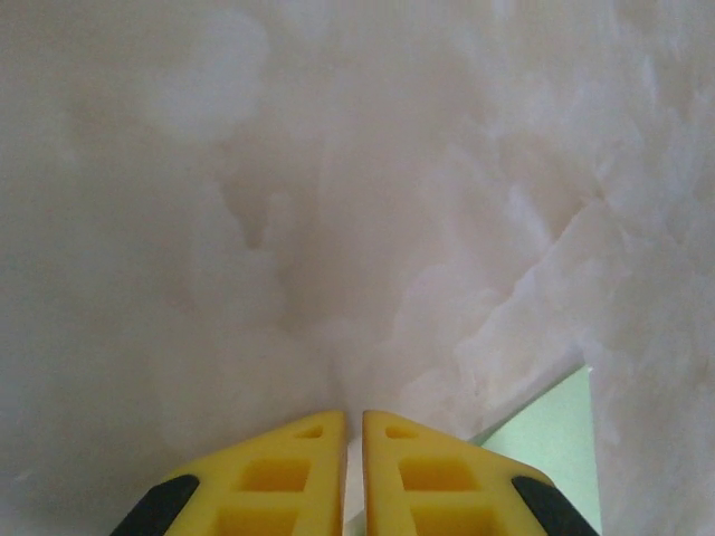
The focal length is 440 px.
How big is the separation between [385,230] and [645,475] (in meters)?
0.170

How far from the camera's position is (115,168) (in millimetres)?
68

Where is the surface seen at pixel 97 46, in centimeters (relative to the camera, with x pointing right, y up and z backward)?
(-3.8, 3.4, -6.5)

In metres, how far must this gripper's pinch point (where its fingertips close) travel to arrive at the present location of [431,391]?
0.025

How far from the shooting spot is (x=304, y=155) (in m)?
0.085

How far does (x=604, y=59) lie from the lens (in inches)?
5.48

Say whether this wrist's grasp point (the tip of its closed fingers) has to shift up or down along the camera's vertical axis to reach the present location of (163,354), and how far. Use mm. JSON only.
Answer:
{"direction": "up", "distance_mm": 20}

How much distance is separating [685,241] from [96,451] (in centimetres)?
21.9

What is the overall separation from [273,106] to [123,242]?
0.036m

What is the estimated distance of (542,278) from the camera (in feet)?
0.427

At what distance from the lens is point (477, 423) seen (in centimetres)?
11.9

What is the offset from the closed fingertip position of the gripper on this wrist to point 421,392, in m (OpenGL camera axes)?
(0.017, 0.005, -0.013)

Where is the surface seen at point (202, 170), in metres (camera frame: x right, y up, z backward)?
(-0.025, 0.017, -0.075)

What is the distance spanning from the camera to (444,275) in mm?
108

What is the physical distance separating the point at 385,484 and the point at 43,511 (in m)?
0.052

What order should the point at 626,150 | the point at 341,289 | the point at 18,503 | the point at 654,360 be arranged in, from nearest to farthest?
1. the point at 18,503
2. the point at 341,289
3. the point at 626,150
4. the point at 654,360

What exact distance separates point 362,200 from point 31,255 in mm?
59

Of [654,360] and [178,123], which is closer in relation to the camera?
[178,123]

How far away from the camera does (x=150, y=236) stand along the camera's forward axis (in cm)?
7.1

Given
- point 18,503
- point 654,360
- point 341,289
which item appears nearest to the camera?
point 18,503

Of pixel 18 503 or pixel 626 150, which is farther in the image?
pixel 626 150

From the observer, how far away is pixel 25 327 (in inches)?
2.49

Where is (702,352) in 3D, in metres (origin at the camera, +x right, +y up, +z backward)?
(0.165, -0.038, -0.203)

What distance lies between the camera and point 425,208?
10.3 centimetres

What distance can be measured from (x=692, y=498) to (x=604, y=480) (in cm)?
9.1

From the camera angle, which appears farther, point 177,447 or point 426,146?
point 426,146

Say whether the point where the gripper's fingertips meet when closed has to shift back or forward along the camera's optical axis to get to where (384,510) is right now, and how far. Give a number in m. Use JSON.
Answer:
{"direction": "back", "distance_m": 0.037}
